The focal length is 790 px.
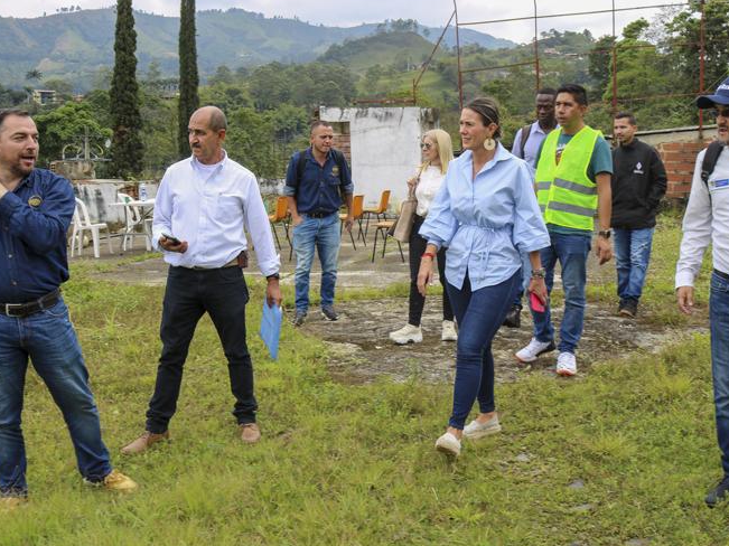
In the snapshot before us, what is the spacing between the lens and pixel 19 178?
3.58 m

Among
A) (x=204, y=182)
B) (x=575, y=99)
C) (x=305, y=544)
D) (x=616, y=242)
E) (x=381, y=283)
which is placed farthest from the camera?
(x=381, y=283)

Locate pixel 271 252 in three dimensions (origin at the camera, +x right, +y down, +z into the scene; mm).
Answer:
(-528, -118, 4518)

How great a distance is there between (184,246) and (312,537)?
1723 mm

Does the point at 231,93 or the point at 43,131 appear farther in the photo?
the point at 231,93

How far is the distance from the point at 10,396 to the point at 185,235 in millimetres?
1194

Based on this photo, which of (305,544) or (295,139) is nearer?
(305,544)

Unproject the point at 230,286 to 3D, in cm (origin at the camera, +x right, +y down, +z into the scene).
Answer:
(-74, 8, 437)

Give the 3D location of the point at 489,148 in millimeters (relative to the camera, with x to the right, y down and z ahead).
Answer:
(653, -649, 4104)

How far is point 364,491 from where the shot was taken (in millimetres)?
3713

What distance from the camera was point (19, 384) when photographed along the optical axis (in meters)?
3.70

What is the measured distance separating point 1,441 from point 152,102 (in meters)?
53.7

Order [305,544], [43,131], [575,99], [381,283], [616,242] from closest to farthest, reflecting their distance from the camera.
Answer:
[305,544], [575,99], [616,242], [381,283], [43,131]

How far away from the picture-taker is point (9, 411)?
3.68 metres

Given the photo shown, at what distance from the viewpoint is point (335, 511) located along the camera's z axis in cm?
348

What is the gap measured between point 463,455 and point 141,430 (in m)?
1.96

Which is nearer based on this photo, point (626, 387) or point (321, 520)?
point (321, 520)

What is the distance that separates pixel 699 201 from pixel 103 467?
10.1 feet

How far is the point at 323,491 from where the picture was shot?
3.75 meters

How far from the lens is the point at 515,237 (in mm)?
4049

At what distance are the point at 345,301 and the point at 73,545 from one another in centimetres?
532

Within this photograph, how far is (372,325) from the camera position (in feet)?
24.0

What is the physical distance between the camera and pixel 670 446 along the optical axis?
4.12 metres
